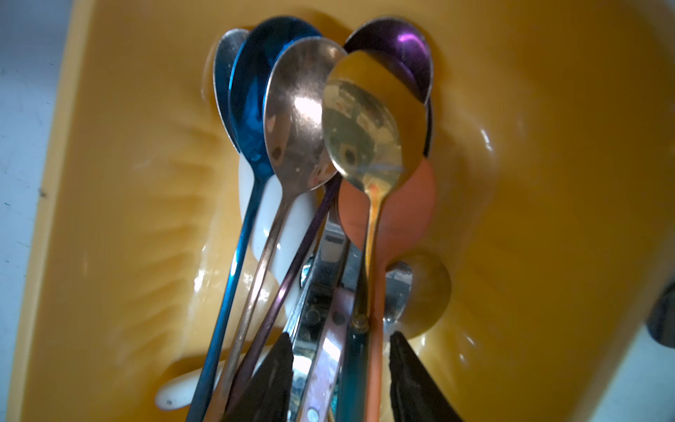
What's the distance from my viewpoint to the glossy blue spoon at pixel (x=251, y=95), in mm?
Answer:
It's roughly 93 mm from the lens.
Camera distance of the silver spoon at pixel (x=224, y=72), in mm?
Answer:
92 mm or so.
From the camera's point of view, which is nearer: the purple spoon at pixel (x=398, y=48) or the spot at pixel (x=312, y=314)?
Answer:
The purple spoon at pixel (x=398, y=48), I think.
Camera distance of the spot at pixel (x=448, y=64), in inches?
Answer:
3.7 in, roughly.
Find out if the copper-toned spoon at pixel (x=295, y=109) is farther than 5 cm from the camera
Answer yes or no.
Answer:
yes
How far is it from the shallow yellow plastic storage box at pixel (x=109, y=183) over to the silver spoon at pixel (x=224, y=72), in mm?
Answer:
Roughly 54 mm in a straight line.
